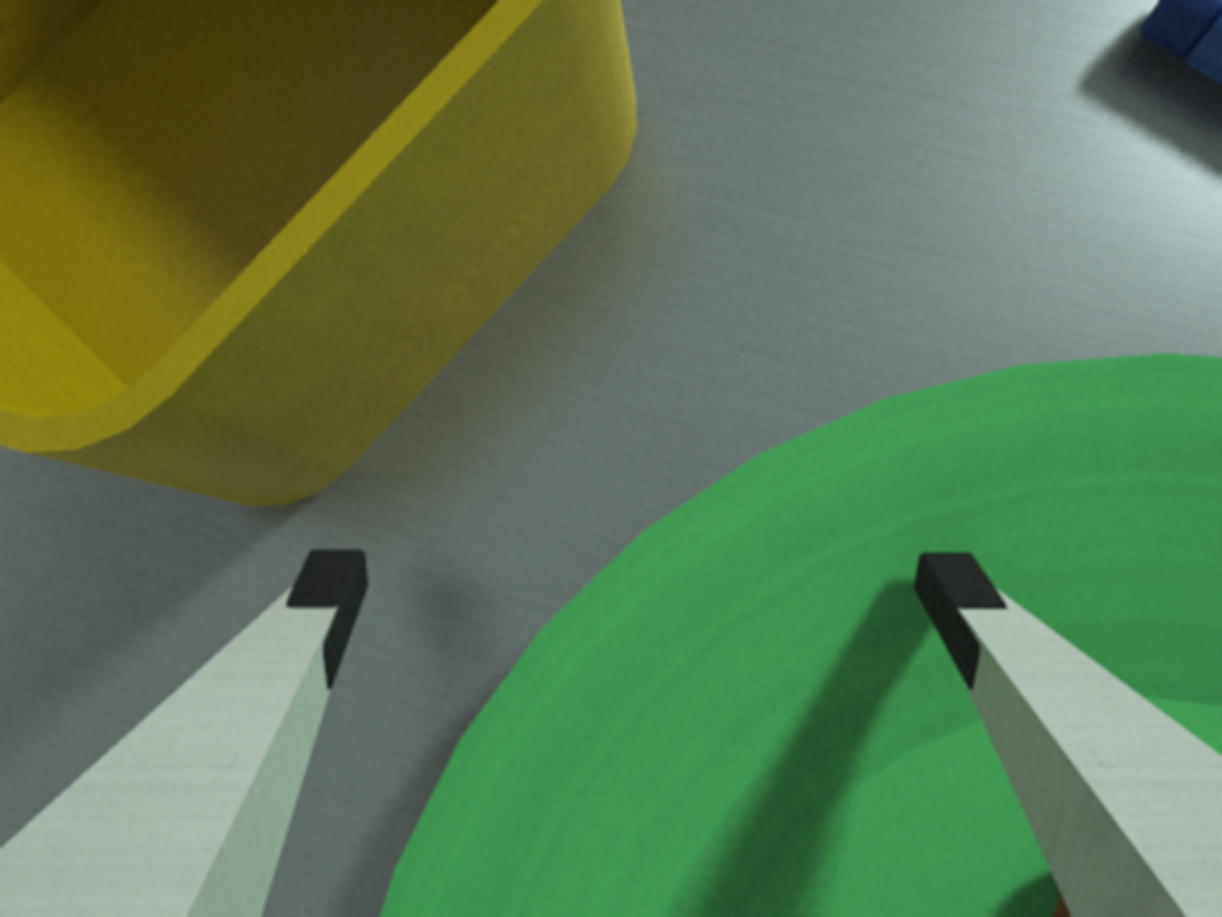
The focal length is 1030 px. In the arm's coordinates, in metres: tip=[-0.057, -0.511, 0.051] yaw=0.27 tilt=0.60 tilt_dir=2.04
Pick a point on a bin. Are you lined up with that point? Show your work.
Bin: at (222, 159)
Where the gripper would land if lowered vertically: (644, 570)
Error right in the image ≈ -0.084 m
Error up in the image ≈ 0.080 m
Image right, in the arm's axes = (cos(yaw), sin(yaw)) = (cos(0.27), sin(0.27)) = (0.964, 0.267)
Image up, in the arm's axes = (-sin(yaw), cos(yaw)) = (-0.267, 0.964)
Move = error right × image right + error up × image up = -0.084 × (0.964, 0.267) + 0.080 × (-0.267, 0.964) = (-0.102, 0.055) m
New position = tip + move = (-0.057, -0.511) + (-0.102, 0.055) = (-0.159, -0.456) m
Length of the move = √((-0.102)² + 0.055²) = 0.116 m
Lined up (within 0.02 m)? 0.116 ≥ 0.02, so no
